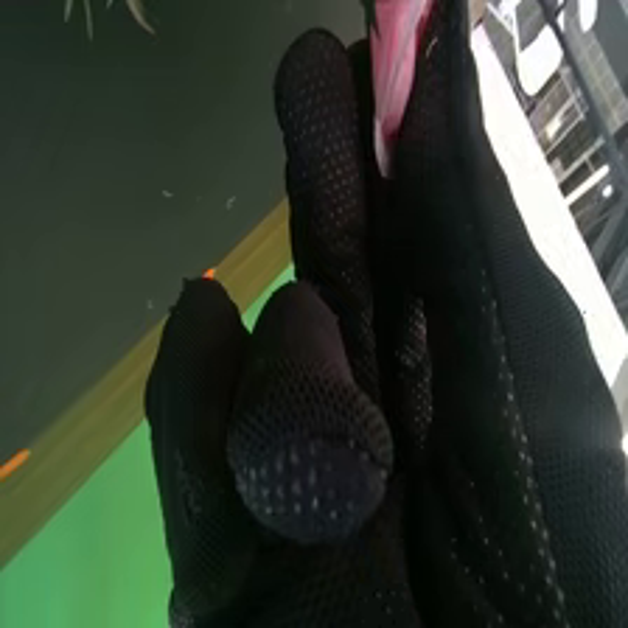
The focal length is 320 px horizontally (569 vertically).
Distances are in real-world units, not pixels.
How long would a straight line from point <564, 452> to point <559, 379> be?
0.8cm.
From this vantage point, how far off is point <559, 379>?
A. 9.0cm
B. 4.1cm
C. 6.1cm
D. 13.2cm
C
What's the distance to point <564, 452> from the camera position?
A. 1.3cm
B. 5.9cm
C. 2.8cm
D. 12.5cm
B
